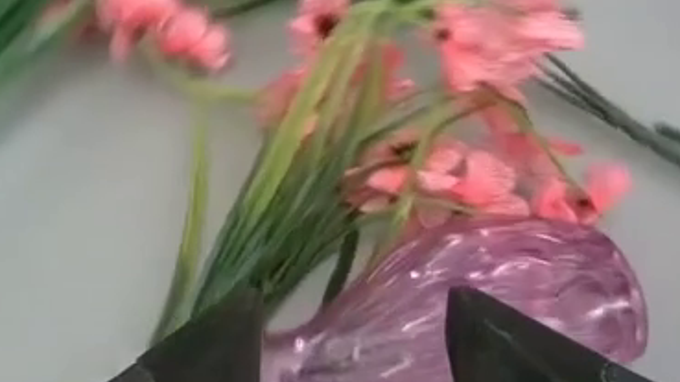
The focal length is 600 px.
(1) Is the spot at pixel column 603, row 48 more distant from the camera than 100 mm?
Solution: Yes.
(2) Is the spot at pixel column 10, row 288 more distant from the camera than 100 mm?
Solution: Yes.
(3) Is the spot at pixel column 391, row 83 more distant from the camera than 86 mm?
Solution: Yes.
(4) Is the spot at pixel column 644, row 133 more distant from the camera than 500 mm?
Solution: No.
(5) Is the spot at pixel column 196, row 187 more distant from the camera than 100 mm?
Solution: Yes.
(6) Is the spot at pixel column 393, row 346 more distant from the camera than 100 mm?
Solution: Yes.
